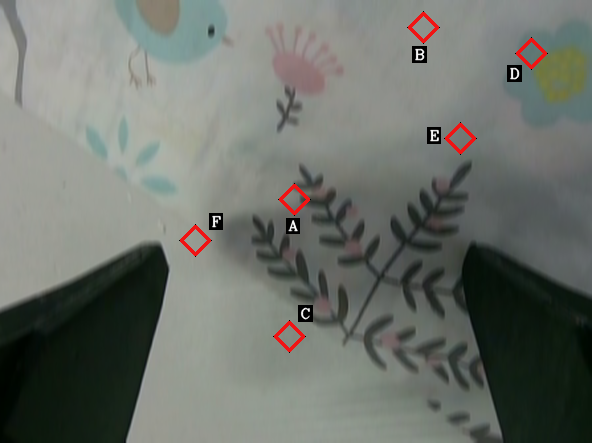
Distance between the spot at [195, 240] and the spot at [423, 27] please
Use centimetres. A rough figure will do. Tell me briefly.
Approximately 10 cm.
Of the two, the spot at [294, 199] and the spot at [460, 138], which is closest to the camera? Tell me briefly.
That would be the spot at [460, 138].
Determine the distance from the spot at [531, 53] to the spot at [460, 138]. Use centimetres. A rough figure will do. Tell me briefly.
Close to 3 cm.
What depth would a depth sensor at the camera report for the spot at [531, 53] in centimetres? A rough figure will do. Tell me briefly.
The spot at [531, 53] sits about 13 cm away.
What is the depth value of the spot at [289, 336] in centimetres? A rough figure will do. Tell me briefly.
Somewhere near 18 cm.
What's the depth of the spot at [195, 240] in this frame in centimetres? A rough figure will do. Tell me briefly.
Somewhere near 18 cm.
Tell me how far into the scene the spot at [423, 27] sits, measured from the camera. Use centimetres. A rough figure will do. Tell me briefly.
13 cm from the camera.
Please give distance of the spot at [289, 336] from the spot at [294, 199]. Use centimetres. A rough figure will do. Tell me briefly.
approx 5 cm
